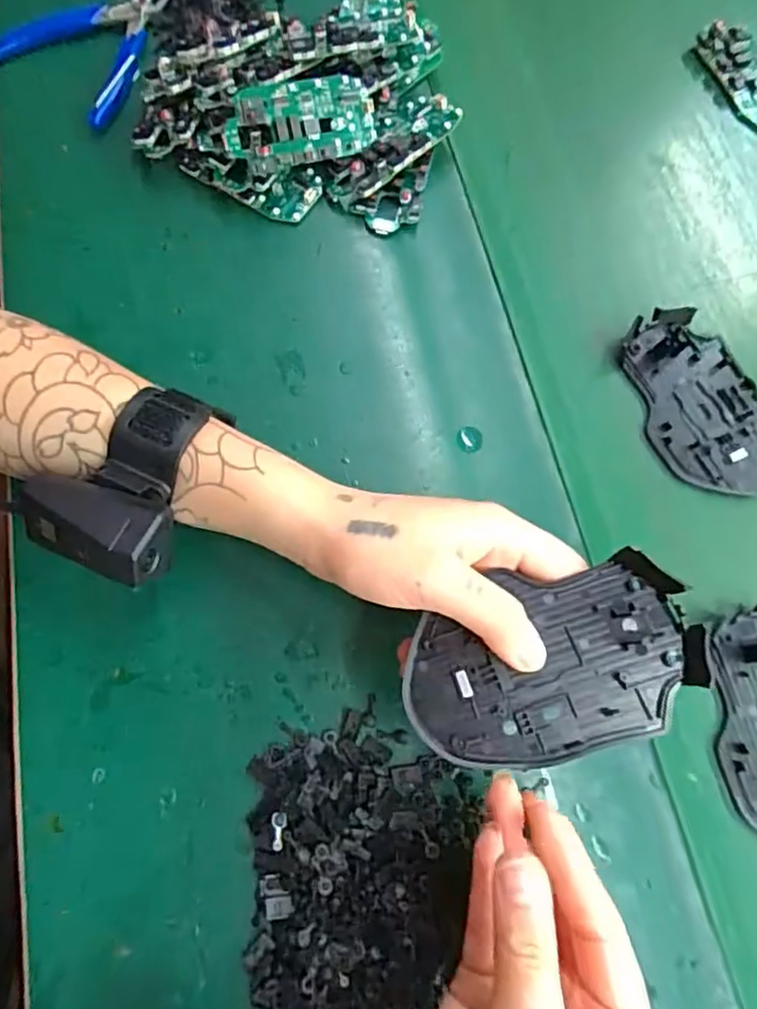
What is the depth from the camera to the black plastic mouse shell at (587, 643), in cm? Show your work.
Edges: (403, 672), (709, 672)
Physical span across the view ~ 12.3 cm
Span in pixels = 709 - 403 = 306 px
Focal length ~ 610 px
Depth = focal length * physical span / span in pixels = 610 * 12.3 / 306 = 24.5 cm
